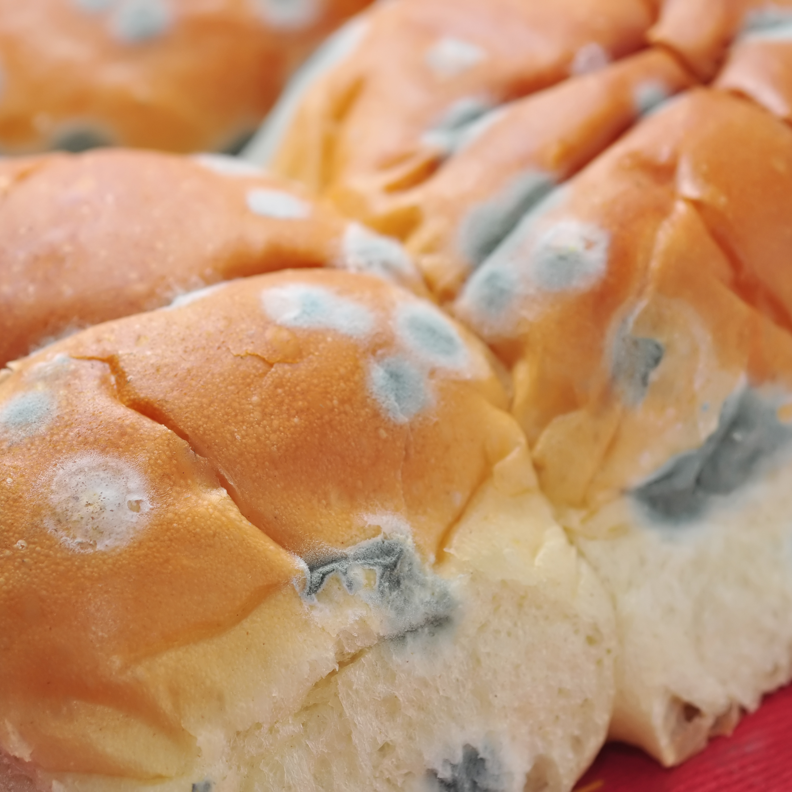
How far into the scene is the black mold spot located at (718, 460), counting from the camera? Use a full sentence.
Measured from the camera, the black mold spot located at (718, 460) is 8.6 inches away.
